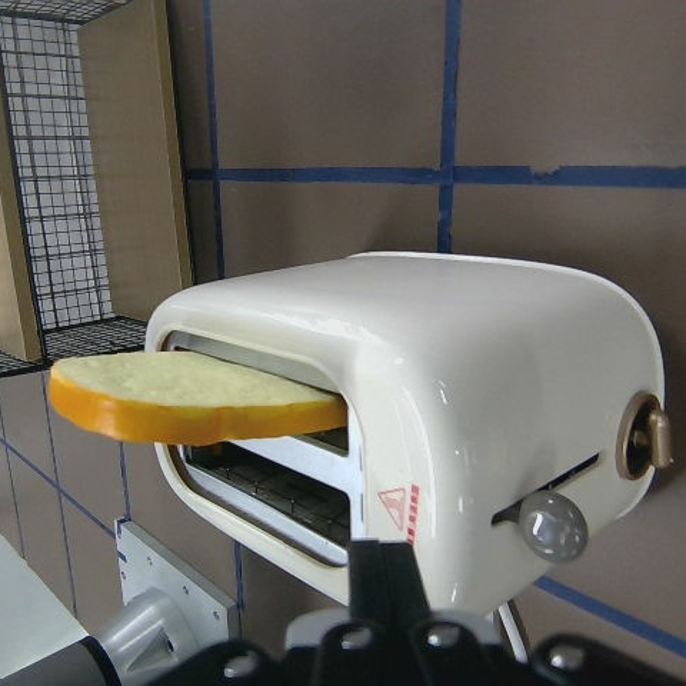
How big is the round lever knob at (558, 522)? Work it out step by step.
True span: about 2.1 cm
Edges: (525, 540), (580, 512)
Apparent span = sqrt((580 - 525)^2 + (540 - 512)^2) = 62 px
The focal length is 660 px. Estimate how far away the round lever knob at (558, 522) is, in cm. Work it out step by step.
Depth = focal length * true span / apparent span = 660 * 2.1 / 62 = 22.4 cm
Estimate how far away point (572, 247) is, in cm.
34.5
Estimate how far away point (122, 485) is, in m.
0.851
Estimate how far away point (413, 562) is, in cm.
14.4
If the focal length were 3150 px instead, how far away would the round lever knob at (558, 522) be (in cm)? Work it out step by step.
Depth = focal length * true span / apparent span = 3150 * 2.1 / 62 = 106.7 cm
